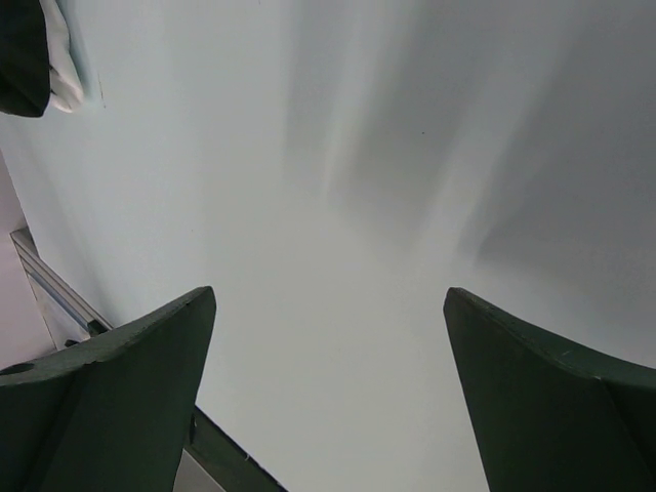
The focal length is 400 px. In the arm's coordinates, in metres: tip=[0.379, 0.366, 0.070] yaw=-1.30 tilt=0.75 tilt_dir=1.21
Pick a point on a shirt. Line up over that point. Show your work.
Shirt: pixel (26, 51)
Going straight down, the gripper lands at: (396, 242)
Offset right in the image ≈ -0.231 m
Offset up in the image ≈ 0.080 m
Image right, in the arm's axes = (cos(yaw), sin(yaw)) = (cos(-1.30), sin(-1.30)) = (0.267, -0.964)
Image up, in the arm's axes = (-sin(yaw), cos(yaw)) = (0.964, 0.267)
Move = offset right × image right + offset up × image up = -0.231 × (0.267, -0.964) + 0.080 × (0.964, 0.267) = (0.015, 0.244) m
Goal = tip + move = (0.379, 0.366) + (0.015, 0.244) = (0.394, 0.610) m
Length of the move = √(0.015² + 0.244²) = 0.244 m
Already lined up (within 0.02 m)? 0.244 ≥ 0.02, so no
